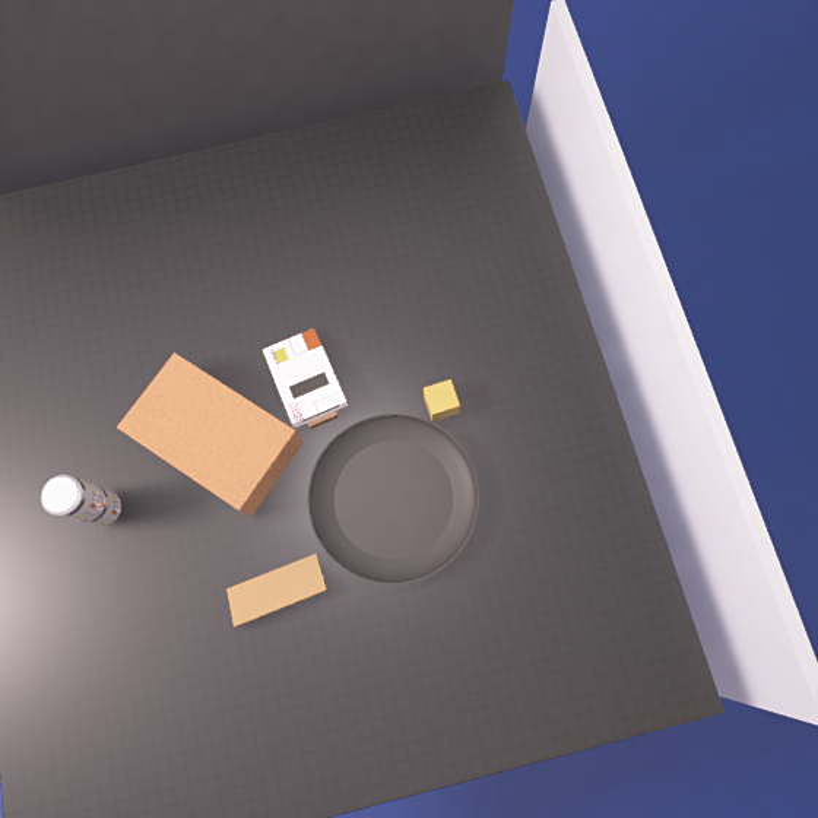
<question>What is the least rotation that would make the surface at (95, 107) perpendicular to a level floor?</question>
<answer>about 0 deg</answer>
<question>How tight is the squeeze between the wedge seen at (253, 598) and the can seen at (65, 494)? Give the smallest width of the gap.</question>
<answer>about 196 millimeters</answer>
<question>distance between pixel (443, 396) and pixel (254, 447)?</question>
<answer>about 280 millimeters</answer>
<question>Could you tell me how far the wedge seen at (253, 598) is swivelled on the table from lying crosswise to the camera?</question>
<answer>about 21 deg</answer>
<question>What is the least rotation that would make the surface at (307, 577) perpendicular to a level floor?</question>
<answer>about 66 deg</answer>
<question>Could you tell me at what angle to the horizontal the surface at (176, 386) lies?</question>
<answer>about 0 deg</answer>
